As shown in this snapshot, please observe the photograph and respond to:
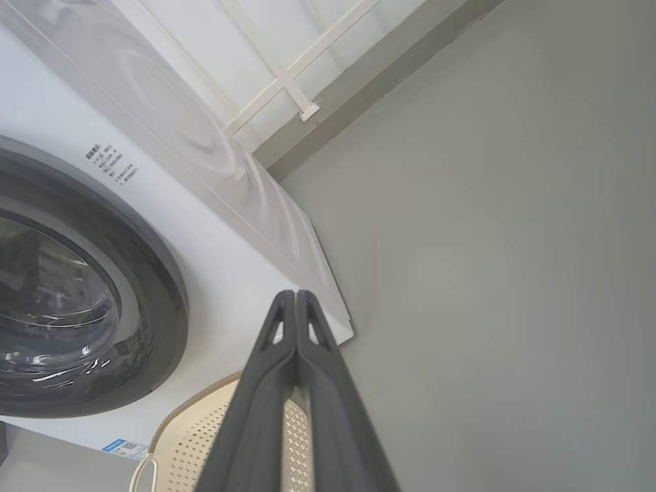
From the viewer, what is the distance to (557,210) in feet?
1.916

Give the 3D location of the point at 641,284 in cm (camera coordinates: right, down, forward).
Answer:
(38.6, 4.8, 44.6)

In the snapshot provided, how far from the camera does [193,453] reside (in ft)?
1.974

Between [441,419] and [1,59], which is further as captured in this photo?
[441,419]

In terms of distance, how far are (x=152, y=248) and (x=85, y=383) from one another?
1.069ft

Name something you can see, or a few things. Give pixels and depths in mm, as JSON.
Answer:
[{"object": "white railing", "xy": [287, 82], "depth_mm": 1298}]

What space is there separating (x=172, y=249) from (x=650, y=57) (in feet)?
2.945

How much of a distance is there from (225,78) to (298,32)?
12.53 inches

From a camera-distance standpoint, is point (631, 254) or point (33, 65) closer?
point (33, 65)

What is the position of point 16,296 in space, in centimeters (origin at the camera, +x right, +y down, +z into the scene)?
(-48.4, 7.7, 45.4)

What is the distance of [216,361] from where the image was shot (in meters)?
0.570

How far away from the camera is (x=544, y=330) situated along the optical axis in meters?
0.476

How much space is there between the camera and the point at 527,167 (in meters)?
0.677

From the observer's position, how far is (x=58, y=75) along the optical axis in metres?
0.296

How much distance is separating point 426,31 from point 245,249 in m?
1.106

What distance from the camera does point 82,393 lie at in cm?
50.7

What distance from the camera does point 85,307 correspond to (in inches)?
19.42

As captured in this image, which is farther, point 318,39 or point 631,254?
point 318,39
